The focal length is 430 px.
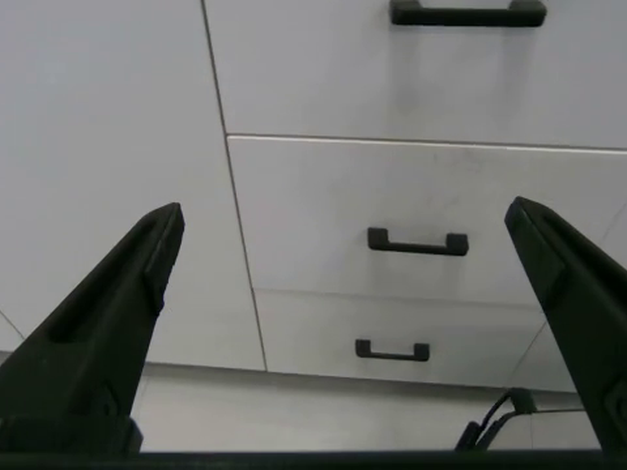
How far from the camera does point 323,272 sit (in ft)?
1.57

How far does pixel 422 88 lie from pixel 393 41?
0.144 feet

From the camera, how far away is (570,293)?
0.10 m

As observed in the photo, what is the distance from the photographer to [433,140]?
36.3cm

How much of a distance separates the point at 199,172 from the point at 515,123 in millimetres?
280

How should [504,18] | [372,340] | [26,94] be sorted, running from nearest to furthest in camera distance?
[504,18], [26,94], [372,340]

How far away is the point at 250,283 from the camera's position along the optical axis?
0.50 meters

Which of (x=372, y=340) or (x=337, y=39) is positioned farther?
(x=372, y=340)

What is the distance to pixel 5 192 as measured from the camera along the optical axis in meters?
0.44

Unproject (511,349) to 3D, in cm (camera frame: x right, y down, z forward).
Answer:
(25.8, 15.0, 55.2)

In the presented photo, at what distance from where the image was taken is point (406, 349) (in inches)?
22.33

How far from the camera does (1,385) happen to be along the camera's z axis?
6.9cm

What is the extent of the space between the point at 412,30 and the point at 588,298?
267 millimetres

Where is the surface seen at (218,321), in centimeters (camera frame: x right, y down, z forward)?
(-12.3, 11.3, 55.6)

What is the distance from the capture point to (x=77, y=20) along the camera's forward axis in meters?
0.32

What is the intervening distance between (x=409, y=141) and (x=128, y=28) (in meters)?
0.24

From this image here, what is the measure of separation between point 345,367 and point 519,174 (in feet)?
1.18

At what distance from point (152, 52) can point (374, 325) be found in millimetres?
384

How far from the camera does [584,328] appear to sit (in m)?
0.09

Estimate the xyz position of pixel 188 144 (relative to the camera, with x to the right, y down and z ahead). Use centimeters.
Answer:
(-11.1, -8.1, 38.3)

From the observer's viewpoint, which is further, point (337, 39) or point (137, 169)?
point (137, 169)

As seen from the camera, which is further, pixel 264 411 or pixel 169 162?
pixel 264 411

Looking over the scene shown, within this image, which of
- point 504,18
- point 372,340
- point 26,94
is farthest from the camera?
point 372,340
